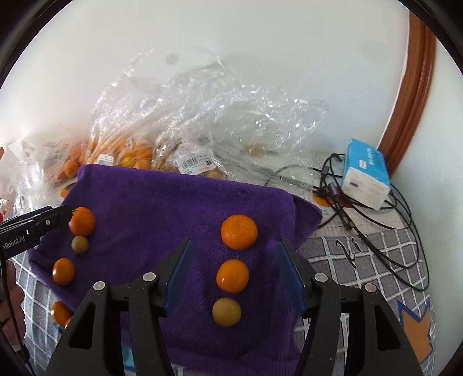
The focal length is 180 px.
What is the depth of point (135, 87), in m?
0.22
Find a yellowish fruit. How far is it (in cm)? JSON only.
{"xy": [226, 311], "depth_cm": 13.2}
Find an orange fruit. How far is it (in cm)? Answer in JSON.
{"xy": [232, 275], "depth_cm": 15.2}
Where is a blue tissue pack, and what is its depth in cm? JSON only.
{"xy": [366, 176], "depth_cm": 22.9}
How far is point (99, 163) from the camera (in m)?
0.25
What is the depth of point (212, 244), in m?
0.20
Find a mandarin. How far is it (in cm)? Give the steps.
Position in the image: (239, 231)
Edge pixels: (220, 232), (257, 232)
Apparent span = 257 - 220 = 37 px
True span: about 4.0 cm
Distance from the camera = focal length * true span / apparent span = 180 * 4.0 / 37 = 19.5 cm
